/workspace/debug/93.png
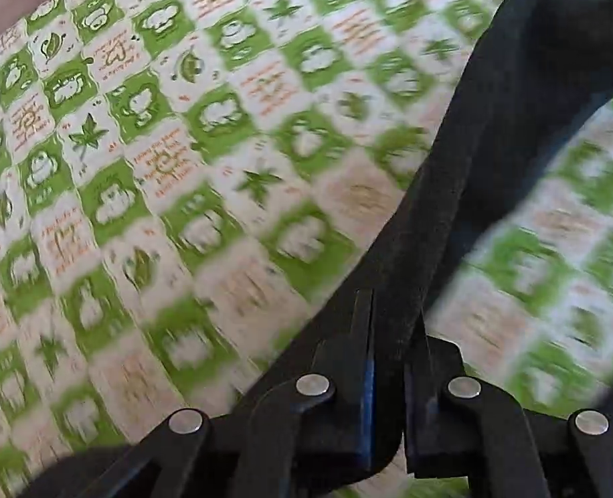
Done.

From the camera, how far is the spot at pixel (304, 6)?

roughly 266 mm

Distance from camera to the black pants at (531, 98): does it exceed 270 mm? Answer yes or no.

no

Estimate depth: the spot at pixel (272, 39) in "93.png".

roughly 259 mm

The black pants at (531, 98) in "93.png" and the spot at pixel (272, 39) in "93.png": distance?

roughly 176 mm

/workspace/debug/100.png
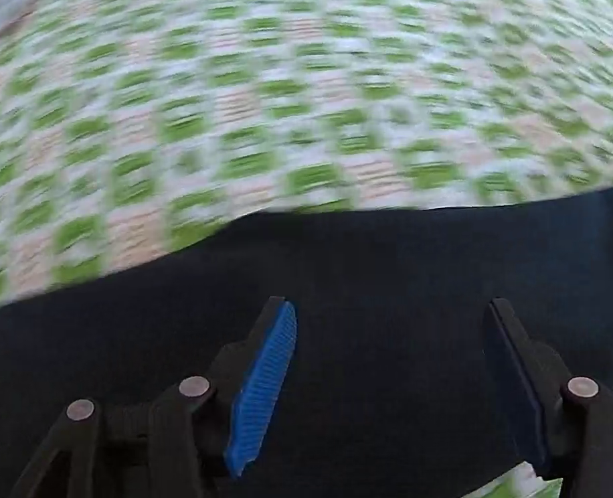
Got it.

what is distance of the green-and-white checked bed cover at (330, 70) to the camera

roughly 333 mm

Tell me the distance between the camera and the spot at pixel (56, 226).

roughly 243 mm

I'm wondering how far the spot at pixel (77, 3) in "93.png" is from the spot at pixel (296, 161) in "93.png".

roughly 229 mm

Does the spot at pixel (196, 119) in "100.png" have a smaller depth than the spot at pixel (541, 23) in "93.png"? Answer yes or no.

no

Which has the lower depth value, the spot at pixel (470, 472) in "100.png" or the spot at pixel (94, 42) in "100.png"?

the spot at pixel (470, 472) in "100.png"

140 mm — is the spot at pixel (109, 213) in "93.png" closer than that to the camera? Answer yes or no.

no

